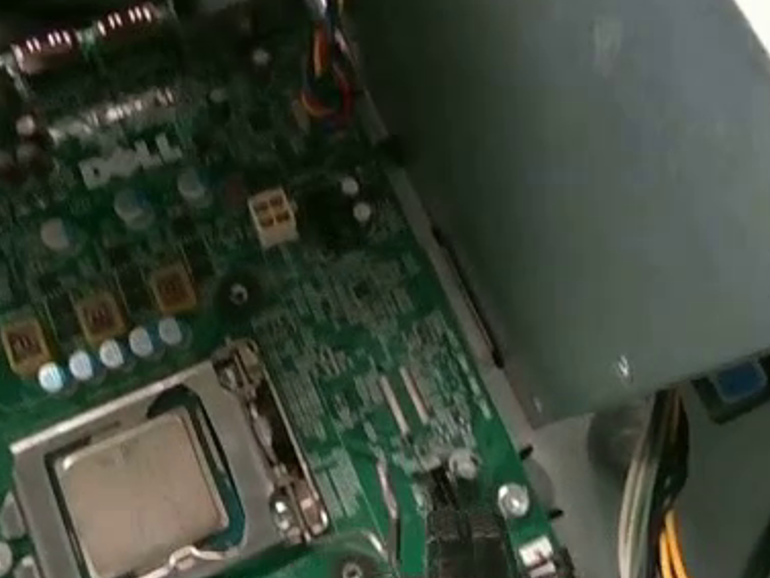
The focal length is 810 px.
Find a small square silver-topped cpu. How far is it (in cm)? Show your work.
Position in the image: (141, 493)
Edge pixels: (69, 522), (212, 472)
Size in pixels = sqrt((212 - 69)^2 + (522 - 472)^2) = 151 px
Physical size ≈ 3.3 cm
Distance = focal length * physical size / size in pixels = 810 * 3.3 / 151 = 17.7 cm
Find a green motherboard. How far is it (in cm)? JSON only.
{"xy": [160, 215], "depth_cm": 21.4}
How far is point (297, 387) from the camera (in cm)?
20.5
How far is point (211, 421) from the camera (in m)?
0.192
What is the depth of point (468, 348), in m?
0.215
